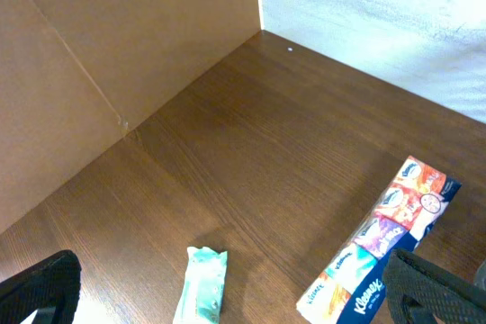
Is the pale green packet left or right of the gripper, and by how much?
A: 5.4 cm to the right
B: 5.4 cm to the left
B
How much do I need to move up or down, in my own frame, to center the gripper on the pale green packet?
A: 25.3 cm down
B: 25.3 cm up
A
